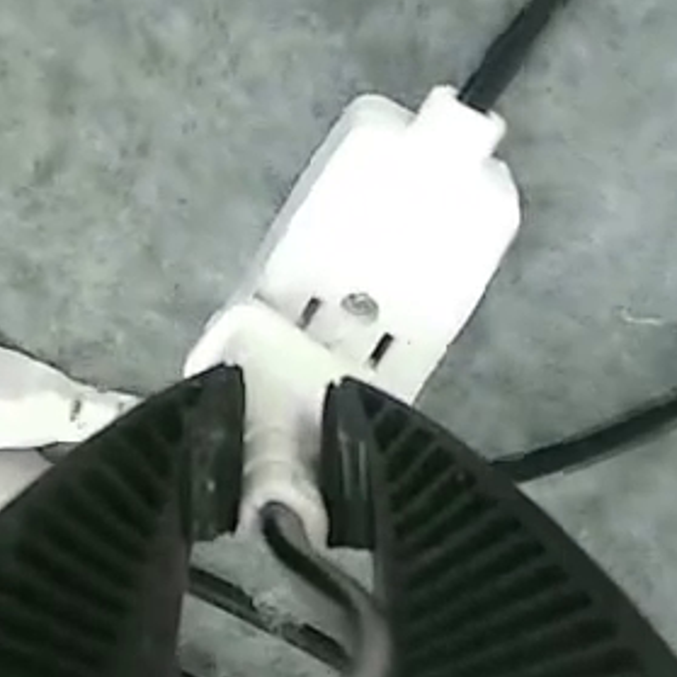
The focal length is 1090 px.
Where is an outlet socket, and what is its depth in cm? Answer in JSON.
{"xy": [377, 241], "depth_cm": 14.2}
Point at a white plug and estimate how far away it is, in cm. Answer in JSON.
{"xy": [277, 374], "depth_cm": 13.9}
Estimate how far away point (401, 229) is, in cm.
14.2
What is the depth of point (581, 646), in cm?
8.9
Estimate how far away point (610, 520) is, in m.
0.195
